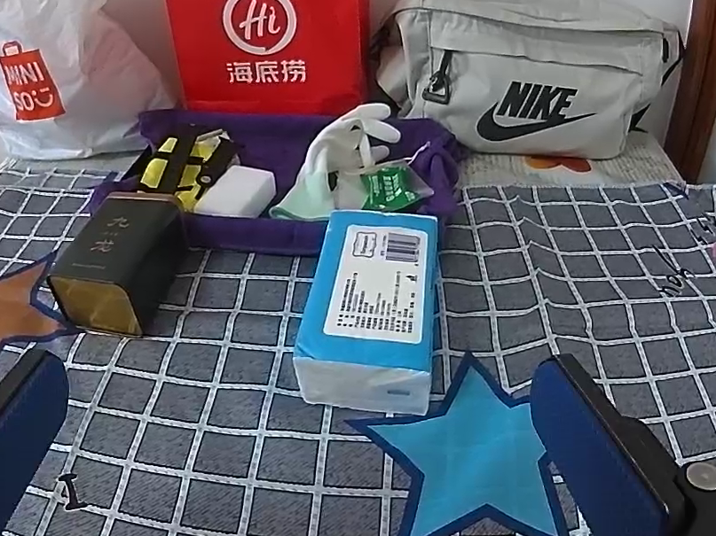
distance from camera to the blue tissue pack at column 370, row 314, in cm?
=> 36.0 cm, roughly.
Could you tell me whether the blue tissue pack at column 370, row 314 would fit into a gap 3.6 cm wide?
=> No
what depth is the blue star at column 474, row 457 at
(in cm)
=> It's 31.4 cm away.
